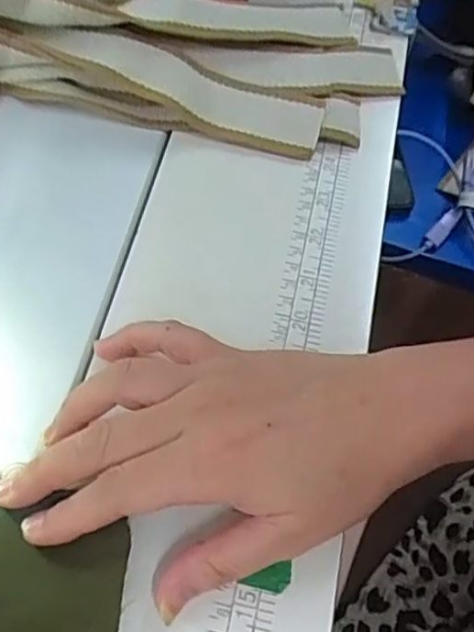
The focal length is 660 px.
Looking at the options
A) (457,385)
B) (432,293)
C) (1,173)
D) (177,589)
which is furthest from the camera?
(432,293)

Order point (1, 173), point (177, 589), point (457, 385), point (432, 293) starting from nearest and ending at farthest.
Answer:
point (177, 589), point (457, 385), point (1, 173), point (432, 293)

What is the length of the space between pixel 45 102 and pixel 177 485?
0.790 ft

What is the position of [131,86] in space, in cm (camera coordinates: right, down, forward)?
(-5.5, -11.9, 35.4)

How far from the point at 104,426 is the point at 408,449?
0.111 m

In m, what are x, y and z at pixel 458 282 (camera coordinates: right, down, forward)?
(0.184, -0.027, 0.561)

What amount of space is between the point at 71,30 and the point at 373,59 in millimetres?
177

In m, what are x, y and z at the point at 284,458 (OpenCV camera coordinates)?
(0.016, 0.049, 0.227)

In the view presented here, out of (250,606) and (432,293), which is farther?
(432,293)

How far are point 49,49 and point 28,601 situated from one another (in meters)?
0.263

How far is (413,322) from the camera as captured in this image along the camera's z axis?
2.035 ft

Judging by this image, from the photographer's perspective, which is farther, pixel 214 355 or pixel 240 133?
pixel 240 133

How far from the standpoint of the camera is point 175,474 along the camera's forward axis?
226mm

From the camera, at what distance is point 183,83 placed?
36.3 centimetres

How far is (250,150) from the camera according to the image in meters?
0.366

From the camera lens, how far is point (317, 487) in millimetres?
227

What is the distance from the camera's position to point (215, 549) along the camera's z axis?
0.760 feet

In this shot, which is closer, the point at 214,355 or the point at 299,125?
the point at 214,355

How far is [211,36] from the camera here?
369 millimetres

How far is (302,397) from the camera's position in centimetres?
24.2

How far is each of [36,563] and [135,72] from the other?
0.804 ft

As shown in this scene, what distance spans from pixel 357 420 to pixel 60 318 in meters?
0.147

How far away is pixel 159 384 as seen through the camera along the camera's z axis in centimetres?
25.1
